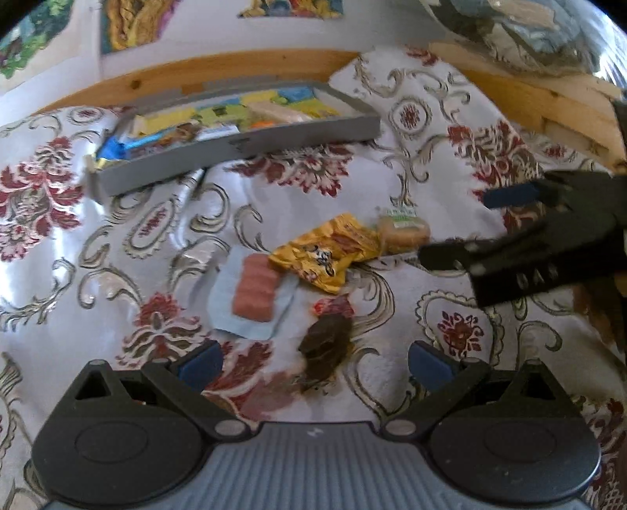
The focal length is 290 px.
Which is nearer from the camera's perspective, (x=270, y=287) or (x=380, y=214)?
(x=270, y=287)

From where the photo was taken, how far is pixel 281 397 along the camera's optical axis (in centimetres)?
15.0

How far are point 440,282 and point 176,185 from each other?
0.924ft

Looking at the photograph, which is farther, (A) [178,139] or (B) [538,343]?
(A) [178,139]

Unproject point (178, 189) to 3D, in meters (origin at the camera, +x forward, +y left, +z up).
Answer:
(0.271, 0.144, 0.086)

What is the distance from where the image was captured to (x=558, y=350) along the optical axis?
158 mm

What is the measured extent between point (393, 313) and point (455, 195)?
0.158 metres

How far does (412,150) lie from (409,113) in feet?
0.202

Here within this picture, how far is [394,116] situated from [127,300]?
41.1 centimetres

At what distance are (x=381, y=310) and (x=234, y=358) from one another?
108 mm

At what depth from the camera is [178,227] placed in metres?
0.244

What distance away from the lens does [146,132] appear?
38.5cm

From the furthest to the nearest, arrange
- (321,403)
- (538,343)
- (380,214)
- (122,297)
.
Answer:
(380,214) > (122,297) > (538,343) > (321,403)

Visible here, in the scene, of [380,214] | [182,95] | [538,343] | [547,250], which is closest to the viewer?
[547,250]

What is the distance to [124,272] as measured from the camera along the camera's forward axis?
211 mm

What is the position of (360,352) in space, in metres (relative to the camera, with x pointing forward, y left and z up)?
(0.170, -0.027, -0.049)

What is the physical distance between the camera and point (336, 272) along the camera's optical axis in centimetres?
23.1

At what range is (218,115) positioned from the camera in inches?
16.55

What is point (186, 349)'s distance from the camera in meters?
0.189

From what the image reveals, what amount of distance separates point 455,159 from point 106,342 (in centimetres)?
38.1

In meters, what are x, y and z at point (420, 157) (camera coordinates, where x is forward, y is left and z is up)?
(0.336, -0.134, 0.147)

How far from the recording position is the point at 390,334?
0.602 ft

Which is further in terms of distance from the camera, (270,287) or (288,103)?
(288,103)
